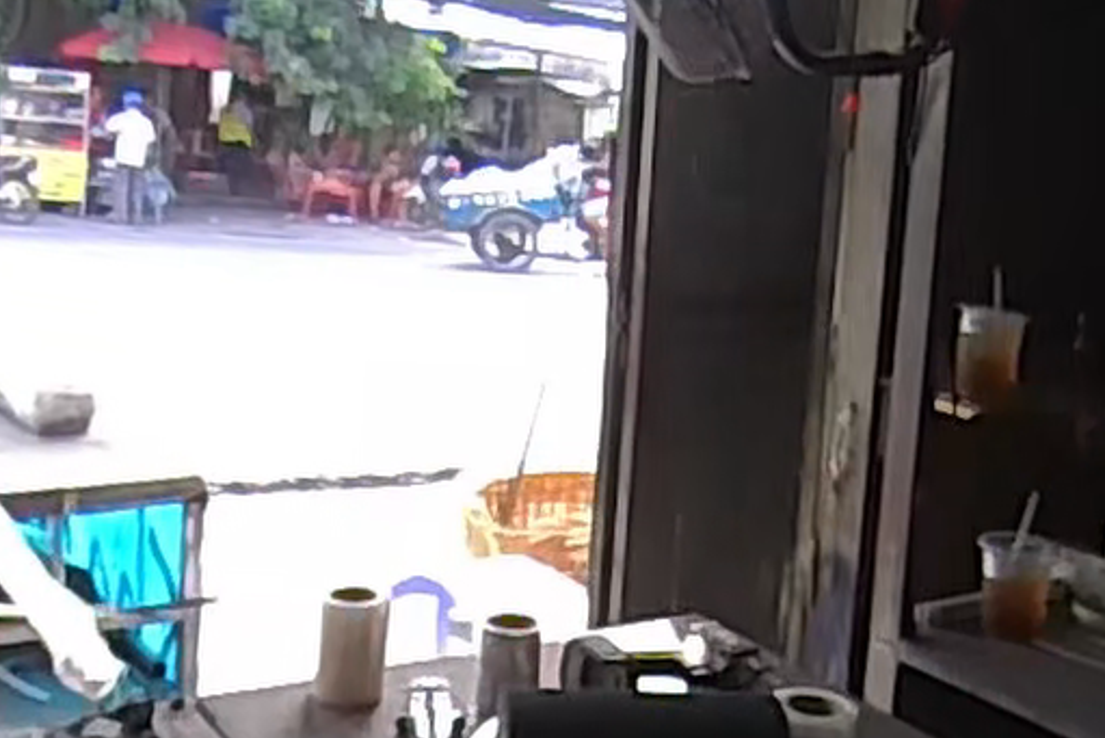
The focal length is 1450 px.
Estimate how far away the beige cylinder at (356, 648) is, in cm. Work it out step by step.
Endpoints: (358, 585), (345, 712)
Real size: about 12.7 cm
Size in the image = sqrt((358 - 345)^2 + (712 - 585)^2) = 128 px
Depth = focal length * real size / size in the image = 1450 * 12.7 / 128 = 143.9 cm
